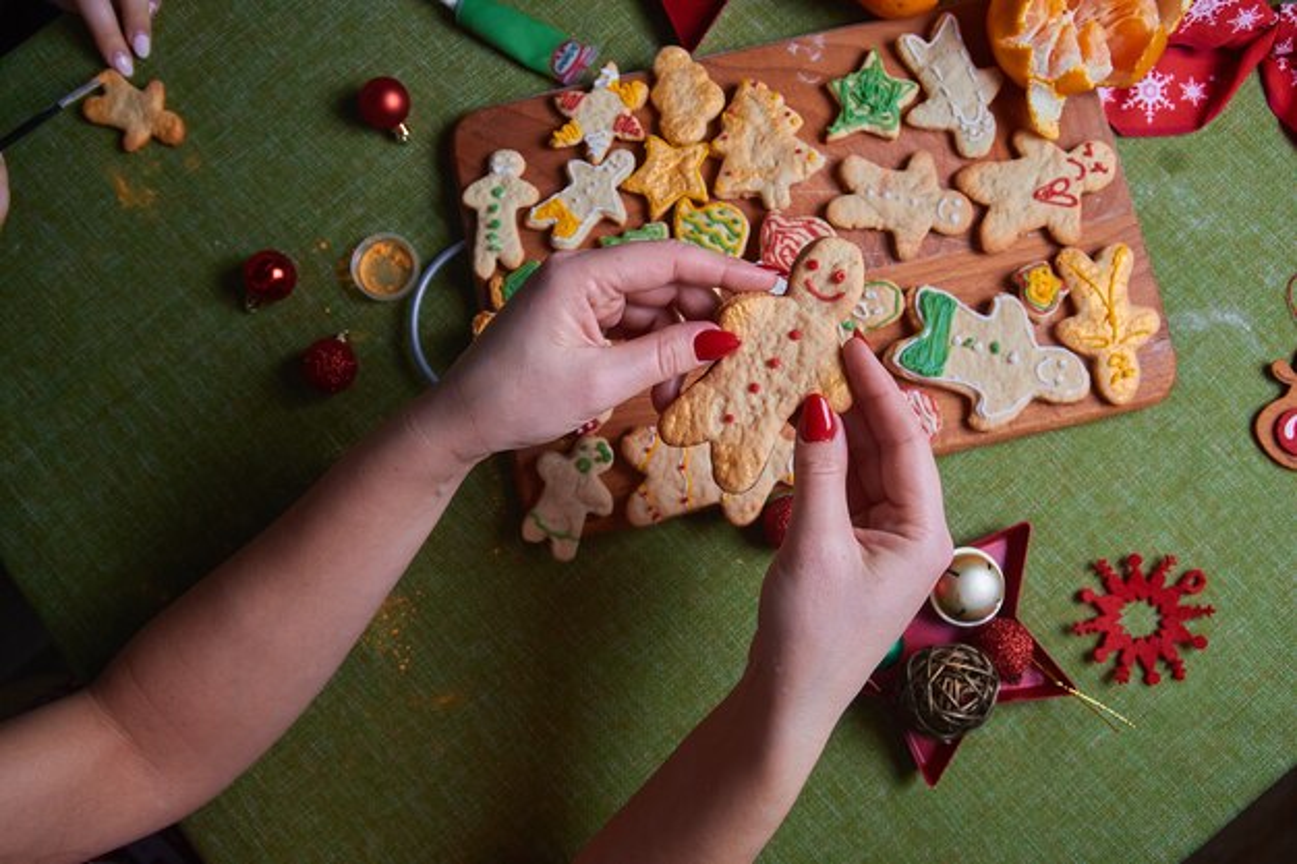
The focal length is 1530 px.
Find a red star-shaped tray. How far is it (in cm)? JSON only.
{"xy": [949, 632], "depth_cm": 80.2}
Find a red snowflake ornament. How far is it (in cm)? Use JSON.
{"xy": [1159, 603], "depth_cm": 81.8}
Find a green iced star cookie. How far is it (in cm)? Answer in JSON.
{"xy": [871, 100], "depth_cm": 82.2}
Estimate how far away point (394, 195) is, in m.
0.83
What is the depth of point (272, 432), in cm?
81.8
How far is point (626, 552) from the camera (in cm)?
81.4
